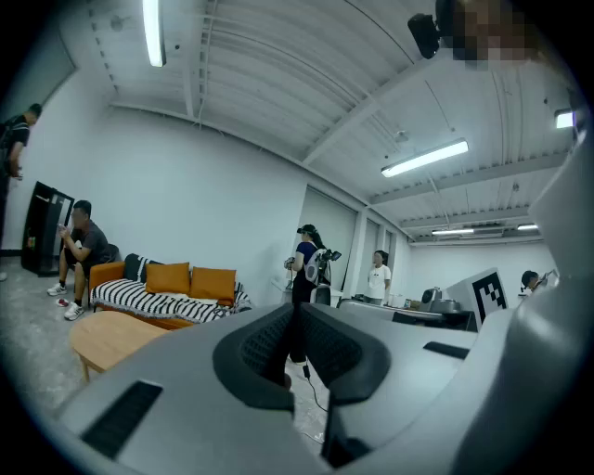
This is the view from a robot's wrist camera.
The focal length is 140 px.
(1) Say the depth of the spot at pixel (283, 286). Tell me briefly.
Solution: Around 175cm.
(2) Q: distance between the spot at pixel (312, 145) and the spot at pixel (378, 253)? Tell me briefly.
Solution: Just about 215cm.
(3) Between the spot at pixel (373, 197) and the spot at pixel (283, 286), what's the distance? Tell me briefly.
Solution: Close to 292cm.
